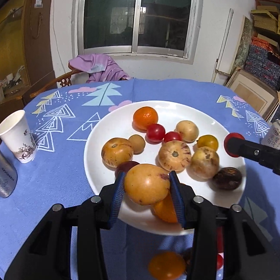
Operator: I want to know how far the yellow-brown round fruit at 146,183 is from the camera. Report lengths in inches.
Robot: 3.9 in
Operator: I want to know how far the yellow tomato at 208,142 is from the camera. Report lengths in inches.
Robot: 7.5 in
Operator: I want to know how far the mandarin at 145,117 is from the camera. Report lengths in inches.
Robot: 9.0 in
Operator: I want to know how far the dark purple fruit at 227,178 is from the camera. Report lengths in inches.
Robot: 5.7 in
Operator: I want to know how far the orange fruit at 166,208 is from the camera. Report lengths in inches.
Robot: 4.5 in
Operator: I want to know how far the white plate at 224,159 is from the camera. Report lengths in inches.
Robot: 7.9 in
